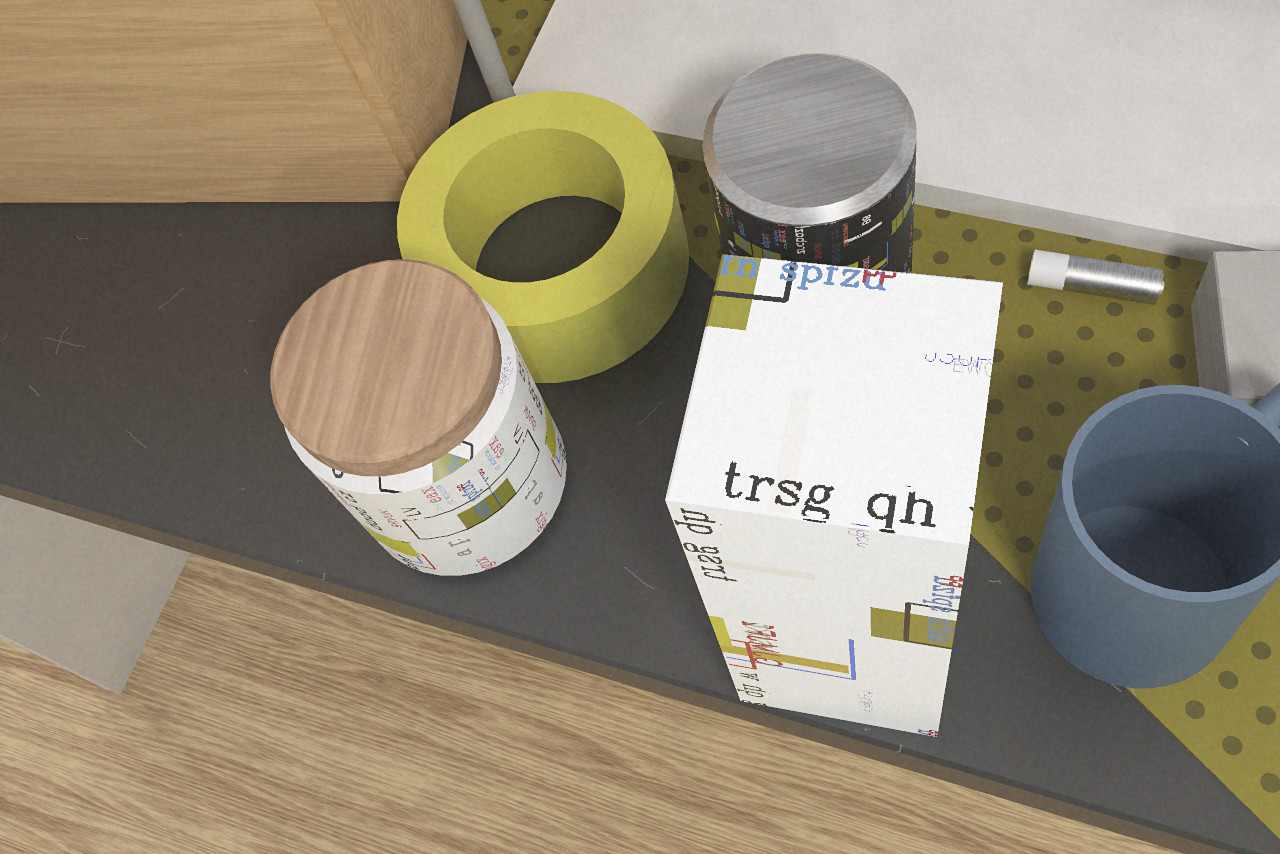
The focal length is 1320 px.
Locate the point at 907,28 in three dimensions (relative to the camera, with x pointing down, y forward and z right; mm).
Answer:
(-177, 589, 119)

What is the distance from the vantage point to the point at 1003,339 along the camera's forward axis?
53.2cm

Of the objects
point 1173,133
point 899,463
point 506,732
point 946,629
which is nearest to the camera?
point 899,463

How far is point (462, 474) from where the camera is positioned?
45.1cm

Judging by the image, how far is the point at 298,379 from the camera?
0.450 meters

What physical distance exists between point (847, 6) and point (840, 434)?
13.65 inches

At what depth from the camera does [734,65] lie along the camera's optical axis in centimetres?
59.6

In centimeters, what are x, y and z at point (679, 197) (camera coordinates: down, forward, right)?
(-10.2, 58.8, 1.8)

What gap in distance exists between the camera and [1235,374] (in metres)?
0.466

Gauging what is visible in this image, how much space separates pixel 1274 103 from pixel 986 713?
11.02 inches

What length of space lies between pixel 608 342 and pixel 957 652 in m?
0.183

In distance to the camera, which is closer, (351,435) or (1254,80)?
(351,435)

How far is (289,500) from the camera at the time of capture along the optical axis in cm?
55.4

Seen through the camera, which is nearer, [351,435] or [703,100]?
[351,435]

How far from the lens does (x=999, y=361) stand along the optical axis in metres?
0.528

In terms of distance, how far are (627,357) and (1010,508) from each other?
0.547 ft

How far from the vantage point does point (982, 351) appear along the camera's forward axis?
1.046 ft
